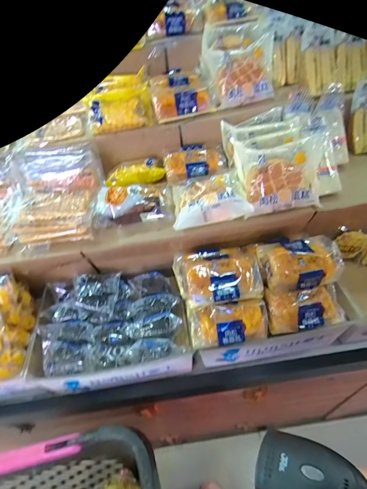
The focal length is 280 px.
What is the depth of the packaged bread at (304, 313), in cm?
49.4
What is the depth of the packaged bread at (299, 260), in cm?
51.7
